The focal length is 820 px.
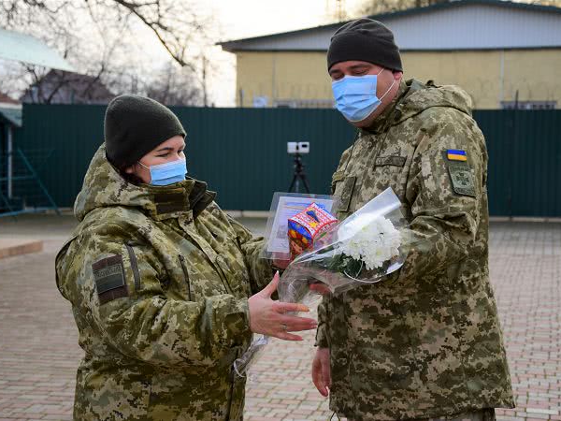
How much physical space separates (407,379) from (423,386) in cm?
6

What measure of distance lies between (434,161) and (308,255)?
0.56 metres

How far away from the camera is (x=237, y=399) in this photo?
2817 millimetres

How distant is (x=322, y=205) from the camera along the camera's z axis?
2.68m

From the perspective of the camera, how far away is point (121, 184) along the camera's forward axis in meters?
2.59

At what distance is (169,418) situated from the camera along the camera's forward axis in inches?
101

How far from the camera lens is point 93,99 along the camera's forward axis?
37.9m

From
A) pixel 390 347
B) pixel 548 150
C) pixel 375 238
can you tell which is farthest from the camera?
pixel 548 150

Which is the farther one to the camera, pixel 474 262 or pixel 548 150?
pixel 548 150

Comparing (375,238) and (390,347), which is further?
(390,347)

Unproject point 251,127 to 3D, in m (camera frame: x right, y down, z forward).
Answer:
(-0.64, -1.79, 17.79)

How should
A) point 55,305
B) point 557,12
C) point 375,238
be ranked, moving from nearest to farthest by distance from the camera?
1. point 375,238
2. point 55,305
3. point 557,12

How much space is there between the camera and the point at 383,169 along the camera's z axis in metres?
2.86

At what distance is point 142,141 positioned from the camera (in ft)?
8.59

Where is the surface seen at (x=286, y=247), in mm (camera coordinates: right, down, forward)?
(19, 118, 2621)

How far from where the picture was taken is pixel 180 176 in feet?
8.83

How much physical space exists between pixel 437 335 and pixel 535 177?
15.1 m

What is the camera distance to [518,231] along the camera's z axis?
15727 millimetres

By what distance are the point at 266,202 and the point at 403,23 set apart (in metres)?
8.13

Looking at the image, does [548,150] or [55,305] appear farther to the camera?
[548,150]

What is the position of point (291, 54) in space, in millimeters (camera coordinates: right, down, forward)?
(308, -4460, 23550)

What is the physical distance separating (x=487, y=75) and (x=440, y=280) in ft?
68.5

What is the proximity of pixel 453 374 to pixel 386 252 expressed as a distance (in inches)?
24.2
